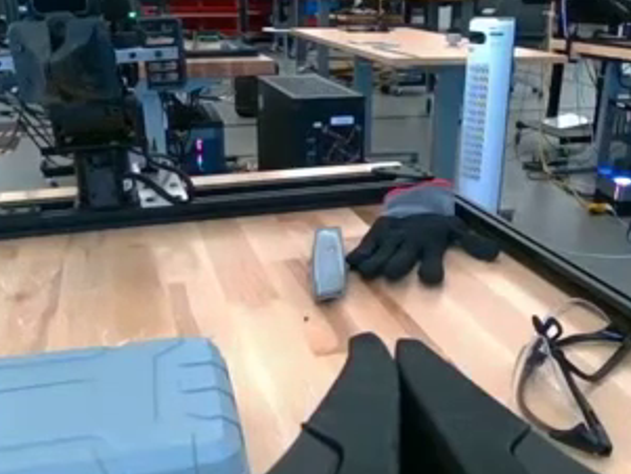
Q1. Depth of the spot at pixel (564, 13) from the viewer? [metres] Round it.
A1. It's 2.87 metres away.

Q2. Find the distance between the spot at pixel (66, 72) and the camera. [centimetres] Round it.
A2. Roughly 52 centimetres from the viewpoint.

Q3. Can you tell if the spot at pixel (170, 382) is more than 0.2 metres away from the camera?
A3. yes

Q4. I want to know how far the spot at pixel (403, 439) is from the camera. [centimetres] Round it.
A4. Around 8 centimetres.

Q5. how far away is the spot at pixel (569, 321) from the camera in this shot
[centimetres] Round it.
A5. About 52 centimetres from the camera.

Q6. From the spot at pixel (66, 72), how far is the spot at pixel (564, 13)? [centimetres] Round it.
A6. Roughly 278 centimetres.

